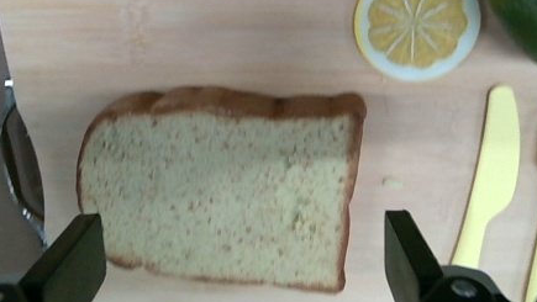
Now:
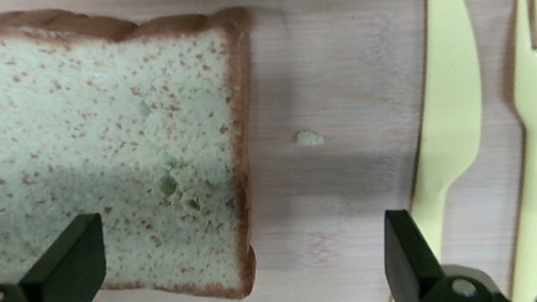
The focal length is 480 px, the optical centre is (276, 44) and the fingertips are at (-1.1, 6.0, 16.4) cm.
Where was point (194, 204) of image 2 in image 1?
[312, 228]
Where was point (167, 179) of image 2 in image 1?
[295, 211]
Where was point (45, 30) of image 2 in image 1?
[223, 109]
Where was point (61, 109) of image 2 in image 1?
[226, 161]
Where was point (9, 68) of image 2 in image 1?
[193, 133]
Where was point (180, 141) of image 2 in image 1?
[309, 186]
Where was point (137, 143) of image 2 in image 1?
[278, 186]
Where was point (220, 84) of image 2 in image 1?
[343, 151]
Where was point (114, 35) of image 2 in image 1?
[272, 114]
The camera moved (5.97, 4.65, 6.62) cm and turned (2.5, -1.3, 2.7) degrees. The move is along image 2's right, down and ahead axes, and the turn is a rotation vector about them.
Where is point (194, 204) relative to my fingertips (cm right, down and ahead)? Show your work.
Match in image 1: (312, 228)
Lens distortion: small
Without the rotation = (312, 228) rotated by (-2.5, 1.3, -2.7) degrees = (333, 251)
Disparity in x = 333 - 194 = 139 px
Pixels from centre = 333 - 276 = 57 px
Depth = (focal length * move right - pixels from centre * move ahead) / disparity = (480 * 5.97 - 57 * 6.62) / 139 = (2865.6 - 377.34) / 139 = 2488.26 / 139 = 17.9 cm
Right of the camera = (x - centre x) * depth / focal length = (194 - 276) * 17.9 / 480 = -3.1 cm
Down from the camera = (y - centre y) * depth / focal length = (204 - 44) * 17.9 / 480 = 6.0 cm
Offset = (right, down, depth) - fingertips = (-3.1, 6.0, 17.9) - (-1.1, 6.0, 16.4) = (-2.0, 0.0, 1.5) cm
Would the fingertips close on that exact spot? no
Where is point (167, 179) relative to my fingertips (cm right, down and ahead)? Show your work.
Match in image 1: (295, 211)
Lens distortion: small
Without the rotation = (295, 211) rotated by (-2.5, 1.3, -2.7) degrees = (315, 234)
Disparity in x = 315 - 167 = 148 px
Pixels from centre = 315 - 276 = 39 px
Depth = (focal length * move right - pixels from centre * move ahead) / disparity = (480 * 5.97 - 39 * 6.62) / 148 = (2865.6 - 258.18) / 148 = 2607.42 / 148 = 17.6 cm
Right of the camera = (x - centre x) * depth / focal length = (167 - 276) * 17.6 / 480 = -4.0 cm
Down from the camera = (y - centre y) * depth / focal length = (179 - 44) * 17.6 / 480 = 5.0 cm
Offset = (right, down, depth) - fingertips = (-4.0, 5.0, 17.6) - (-1.1, 6.0, 16.4) = (-2.9, -1.0, 1.2) cm
Would the fingertips close on that exact spot? maybe
